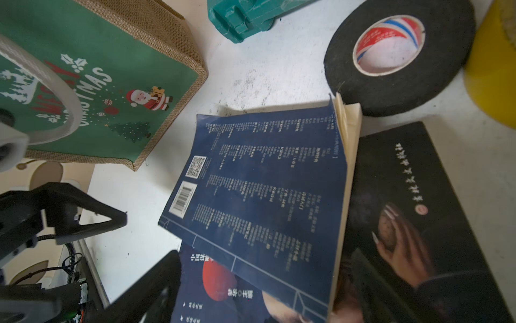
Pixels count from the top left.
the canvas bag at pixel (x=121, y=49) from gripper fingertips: 27cm.
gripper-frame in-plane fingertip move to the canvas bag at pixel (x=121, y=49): 17cm to the left / 10cm up.
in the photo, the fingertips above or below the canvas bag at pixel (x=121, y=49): Below.
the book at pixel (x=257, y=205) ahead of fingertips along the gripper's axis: 5cm.
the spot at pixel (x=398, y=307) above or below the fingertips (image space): Below.
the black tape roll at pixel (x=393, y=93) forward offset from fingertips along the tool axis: 7cm.
